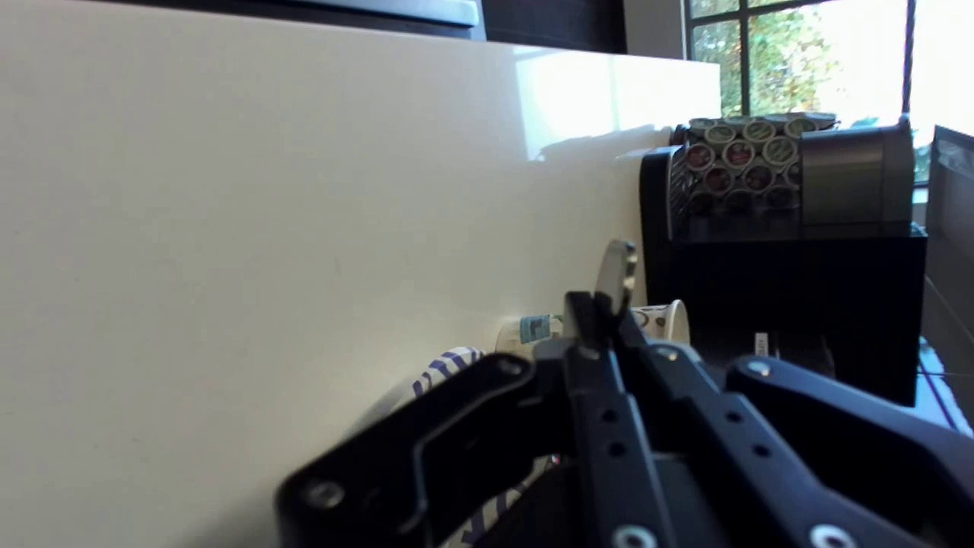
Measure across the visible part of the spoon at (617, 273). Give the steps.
Real span ≈ 2.2 cm
Edges: (607, 319), (625, 240)
Span in pixels = √((625 − 607)² + (319 − 240)²) = 81 px
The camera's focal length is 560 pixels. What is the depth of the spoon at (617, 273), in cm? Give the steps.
Depth = focal length × real span ÷ span in pixels = 560 × 2.2 ÷ 81 = 15.2 cm
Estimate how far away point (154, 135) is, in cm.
16.8
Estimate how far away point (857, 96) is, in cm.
347.2
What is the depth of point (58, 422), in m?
0.146
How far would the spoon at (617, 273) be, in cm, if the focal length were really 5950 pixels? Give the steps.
Depth = focal length × real span ÷ span in pixels = 5950 × 2.2 ÷ 81 = 161.6 cm
